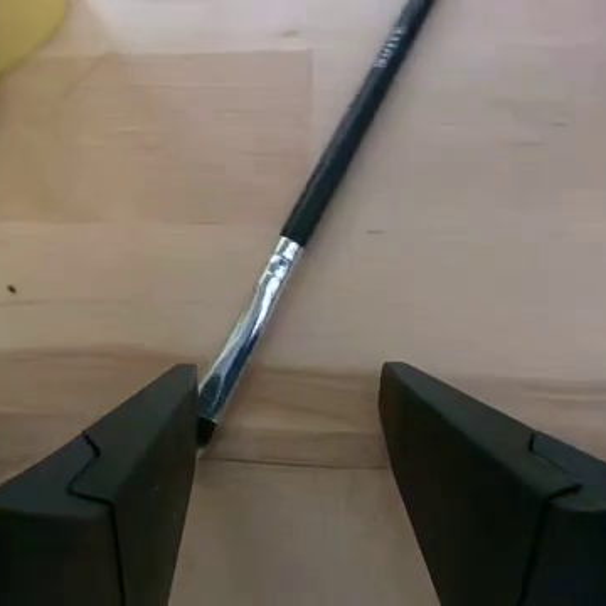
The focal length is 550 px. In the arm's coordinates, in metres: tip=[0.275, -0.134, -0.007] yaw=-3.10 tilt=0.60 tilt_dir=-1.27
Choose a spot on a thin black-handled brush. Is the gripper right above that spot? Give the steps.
Thin black-handled brush: pixel (224, 372)
Spot straight below the gripper: (307, 396)
Offset right in the image: about -0.018 m
Offset up in the image: about 0.006 m
Image right, in the arm's axes = (cos(yaw), sin(yaw)) = (cos(-3.10), sin(-3.10)) = (-0.999, -0.042)
Image up, in the arm's axes = (-sin(yaw), cos(yaw)) = (0.042, -0.999)
Move = offset right * image right + offset up * image up = -0.018 * (-0.999, -0.042) + 0.006 * (0.042, -0.999) = (0.018, -0.005) m
Target = tip + move = (0.275, -0.134) + (0.018, -0.005) = (0.293, -0.139) m
Distance to move = sqrt(0.018^2 + (-0.005)^2) = 0.019 m
Lined up (within 0.02 m)? 0.019 < 0.02, so yes
